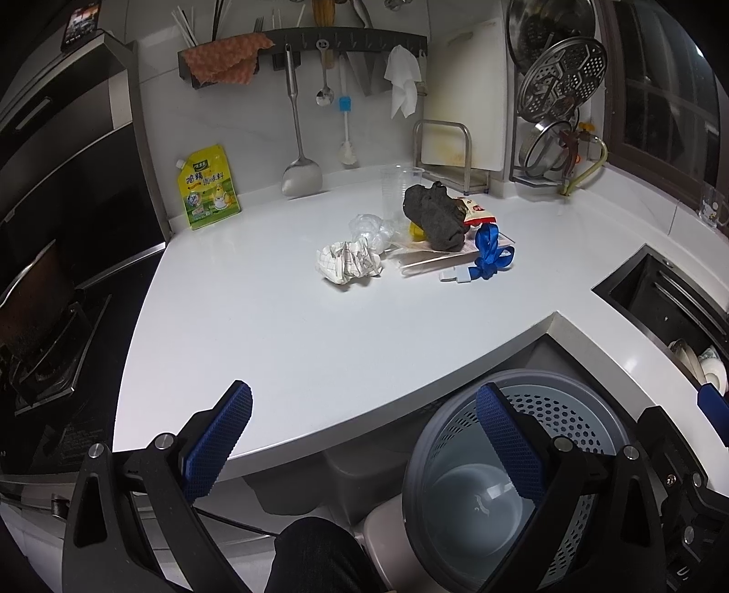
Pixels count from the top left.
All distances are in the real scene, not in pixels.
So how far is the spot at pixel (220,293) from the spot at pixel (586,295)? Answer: Around 0.481 meters
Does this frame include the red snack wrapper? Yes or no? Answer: Yes
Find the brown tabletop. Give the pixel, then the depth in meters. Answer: I don't see a brown tabletop.
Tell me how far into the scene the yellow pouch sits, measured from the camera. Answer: Around 0.517 meters
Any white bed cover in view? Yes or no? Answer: No
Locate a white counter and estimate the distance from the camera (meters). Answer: (274,328), 0.272 meters
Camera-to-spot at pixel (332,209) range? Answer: Around 0.535 meters
